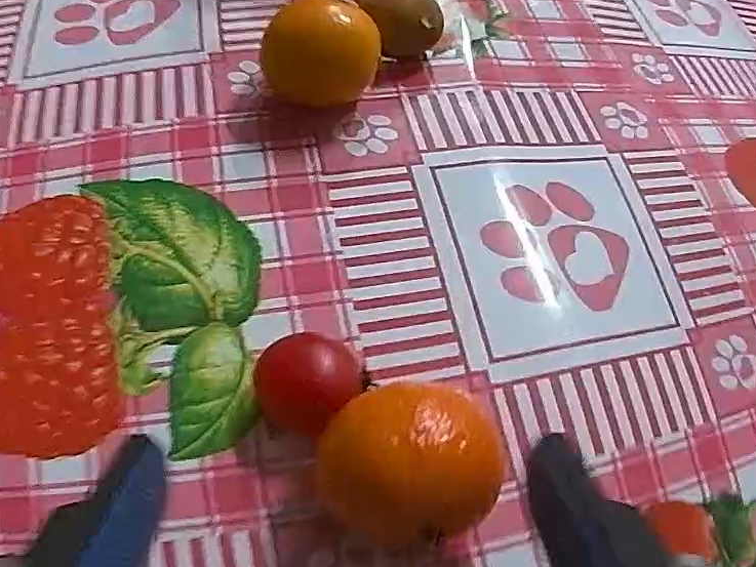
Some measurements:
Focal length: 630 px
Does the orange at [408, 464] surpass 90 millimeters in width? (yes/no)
no
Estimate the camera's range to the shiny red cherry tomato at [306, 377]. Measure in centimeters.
about 13.1 centimeters
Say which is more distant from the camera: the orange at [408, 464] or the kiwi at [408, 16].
the kiwi
